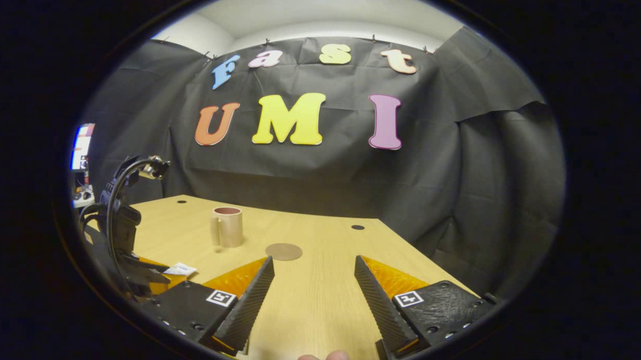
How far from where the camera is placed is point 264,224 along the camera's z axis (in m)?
0.544

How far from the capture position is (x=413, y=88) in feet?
2.164

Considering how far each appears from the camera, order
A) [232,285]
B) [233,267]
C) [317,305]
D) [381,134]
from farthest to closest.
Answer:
1. [381,134]
2. [233,267]
3. [317,305]
4. [232,285]

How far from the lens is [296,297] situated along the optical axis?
0.655 feet

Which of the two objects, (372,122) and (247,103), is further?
(247,103)

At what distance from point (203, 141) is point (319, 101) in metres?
0.756

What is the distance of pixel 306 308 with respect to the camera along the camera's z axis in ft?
0.565

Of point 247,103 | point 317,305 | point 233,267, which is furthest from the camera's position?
point 247,103

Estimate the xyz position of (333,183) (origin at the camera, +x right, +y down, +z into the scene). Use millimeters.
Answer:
(60, 17, 752)

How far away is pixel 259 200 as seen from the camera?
30.52 inches

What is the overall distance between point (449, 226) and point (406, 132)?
61.6 cm

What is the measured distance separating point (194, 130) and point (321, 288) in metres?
1.229

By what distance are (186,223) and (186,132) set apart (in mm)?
886

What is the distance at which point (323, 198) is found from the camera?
762mm

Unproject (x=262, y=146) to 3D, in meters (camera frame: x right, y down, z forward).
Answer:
(-0.288, -0.191, 0.781)

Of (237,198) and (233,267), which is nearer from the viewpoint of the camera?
(233,267)

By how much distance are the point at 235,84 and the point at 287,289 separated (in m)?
1.271

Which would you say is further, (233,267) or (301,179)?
(301,179)

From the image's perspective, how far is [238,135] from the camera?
31.58 inches

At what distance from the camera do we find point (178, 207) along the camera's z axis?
1.798 feet

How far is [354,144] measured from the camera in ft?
2.374

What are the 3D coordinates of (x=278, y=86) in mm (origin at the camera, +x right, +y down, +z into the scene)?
(-240, -625, 800)

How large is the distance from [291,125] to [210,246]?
0.689 metres
